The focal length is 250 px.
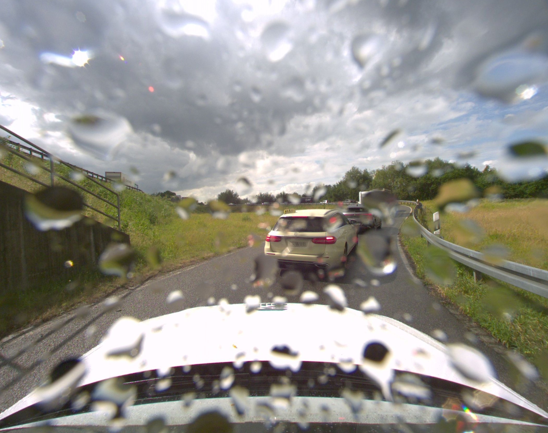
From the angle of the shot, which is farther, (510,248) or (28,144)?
(510,248)

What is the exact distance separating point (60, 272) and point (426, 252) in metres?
9.28

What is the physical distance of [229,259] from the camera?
24.8 ft

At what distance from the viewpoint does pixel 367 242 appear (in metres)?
10.3

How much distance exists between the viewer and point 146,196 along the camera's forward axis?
135 feet

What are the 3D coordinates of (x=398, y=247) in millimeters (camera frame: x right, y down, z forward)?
(4217, 1046, 8868)

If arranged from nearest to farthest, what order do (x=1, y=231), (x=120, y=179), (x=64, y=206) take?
(x=1, y=231) → (x=64, y=206) → (x=120, y=179)

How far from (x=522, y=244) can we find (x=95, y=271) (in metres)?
12.9

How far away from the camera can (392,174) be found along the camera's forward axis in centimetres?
7170

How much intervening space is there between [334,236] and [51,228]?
258 inches

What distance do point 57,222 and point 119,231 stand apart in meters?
1.80

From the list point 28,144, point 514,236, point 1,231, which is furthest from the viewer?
point 514,236

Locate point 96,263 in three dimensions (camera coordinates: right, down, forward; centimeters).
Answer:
(-481, 124, 664)

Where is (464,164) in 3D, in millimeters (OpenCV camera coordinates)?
(46370, -12720, 63521)

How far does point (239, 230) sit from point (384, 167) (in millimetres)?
66413

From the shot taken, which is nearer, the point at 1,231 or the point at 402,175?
the point at 1,231

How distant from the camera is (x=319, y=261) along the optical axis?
5.38 metres

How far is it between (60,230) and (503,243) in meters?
13.5

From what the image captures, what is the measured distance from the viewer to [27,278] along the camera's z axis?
5180 mm

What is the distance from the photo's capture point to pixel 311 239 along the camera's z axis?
5.47 metres

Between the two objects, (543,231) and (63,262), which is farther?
(543,231)

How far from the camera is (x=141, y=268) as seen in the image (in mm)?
6825

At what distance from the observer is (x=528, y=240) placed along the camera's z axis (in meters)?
8.88
